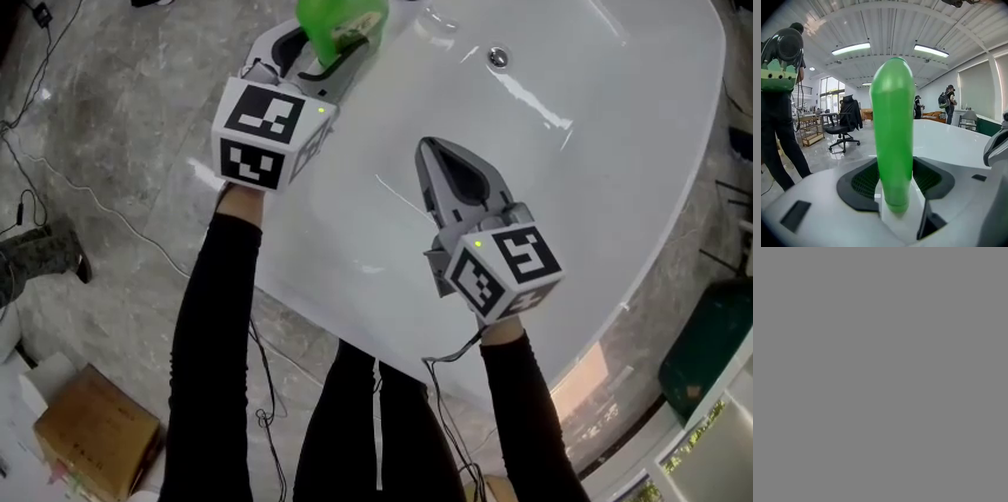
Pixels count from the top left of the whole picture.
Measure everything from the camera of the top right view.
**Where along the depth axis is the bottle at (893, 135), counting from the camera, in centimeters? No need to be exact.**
about 7 cm

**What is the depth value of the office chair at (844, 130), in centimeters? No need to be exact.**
about 131 cm

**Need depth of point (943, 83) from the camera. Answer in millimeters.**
about 2904 mm

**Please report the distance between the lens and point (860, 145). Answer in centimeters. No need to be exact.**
about 154 cm

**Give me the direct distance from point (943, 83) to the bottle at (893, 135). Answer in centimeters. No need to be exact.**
about 477 cm

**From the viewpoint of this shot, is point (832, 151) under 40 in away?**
no

